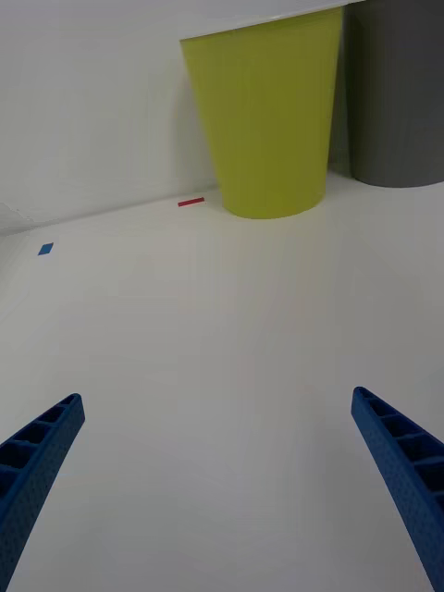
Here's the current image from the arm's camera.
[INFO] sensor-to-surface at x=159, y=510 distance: 22.6 cm
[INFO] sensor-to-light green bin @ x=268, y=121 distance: 43.7 cm
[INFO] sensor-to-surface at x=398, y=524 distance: 19.9 cm
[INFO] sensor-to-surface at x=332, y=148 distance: 64.2 cm
